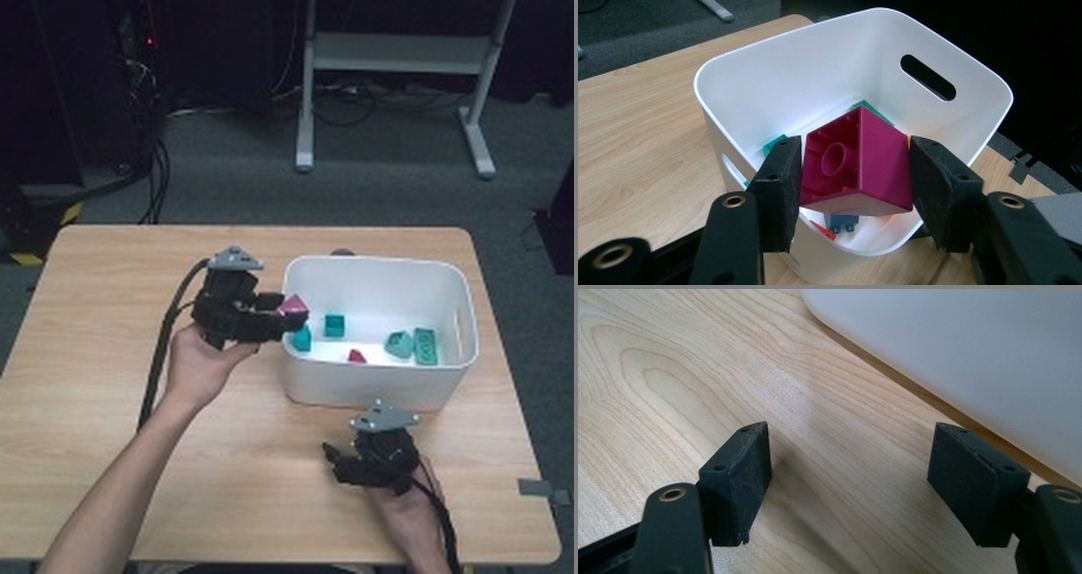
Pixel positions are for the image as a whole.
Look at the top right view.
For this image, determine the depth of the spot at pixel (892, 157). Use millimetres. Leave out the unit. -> 90
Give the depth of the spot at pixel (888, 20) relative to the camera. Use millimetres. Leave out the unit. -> 310
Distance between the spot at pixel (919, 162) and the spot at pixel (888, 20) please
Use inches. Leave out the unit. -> 10.8
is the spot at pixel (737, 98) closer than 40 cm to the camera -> Yes
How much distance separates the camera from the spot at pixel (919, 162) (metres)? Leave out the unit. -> 0.088
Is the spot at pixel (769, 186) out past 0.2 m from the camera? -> No
